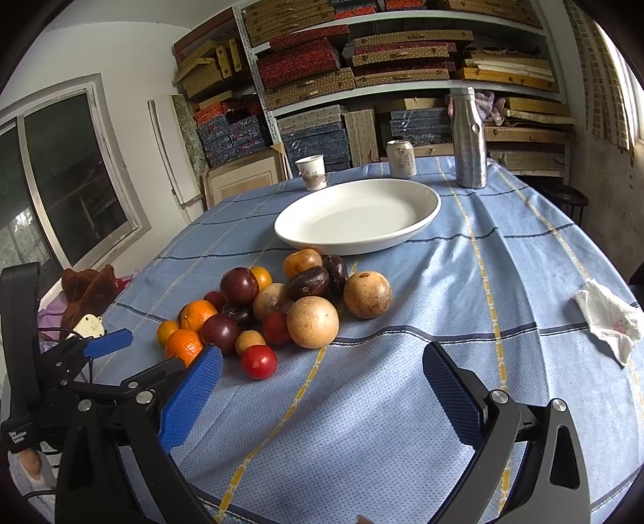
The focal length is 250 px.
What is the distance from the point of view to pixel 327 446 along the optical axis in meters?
0.12

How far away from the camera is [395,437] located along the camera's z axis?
12.5 cm

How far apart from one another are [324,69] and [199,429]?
147.6cm

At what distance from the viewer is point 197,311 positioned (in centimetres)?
23.5

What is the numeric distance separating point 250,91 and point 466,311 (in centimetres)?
213.4

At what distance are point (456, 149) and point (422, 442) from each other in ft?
1.67

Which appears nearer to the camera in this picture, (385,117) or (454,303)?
(454,303)

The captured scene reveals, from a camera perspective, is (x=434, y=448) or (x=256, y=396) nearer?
(x=434, y=448)

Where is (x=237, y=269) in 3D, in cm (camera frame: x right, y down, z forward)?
(-8.8, -0.6, 24.3)

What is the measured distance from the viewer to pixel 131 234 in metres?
1.17

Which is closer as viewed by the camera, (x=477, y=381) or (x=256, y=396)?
(x=477, y=381)

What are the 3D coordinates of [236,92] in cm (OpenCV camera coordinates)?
(-68.2, -143.0, 146.7)

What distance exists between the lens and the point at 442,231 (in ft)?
1.02

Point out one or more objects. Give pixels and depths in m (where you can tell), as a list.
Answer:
- red tomato (259,362): 0.182 m
- crumpled white tissue (610,321)

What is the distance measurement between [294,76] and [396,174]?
1.04m

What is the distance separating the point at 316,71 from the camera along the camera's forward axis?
3.304ft

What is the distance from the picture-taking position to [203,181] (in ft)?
5.08

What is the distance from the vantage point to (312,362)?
19.9 centimetres
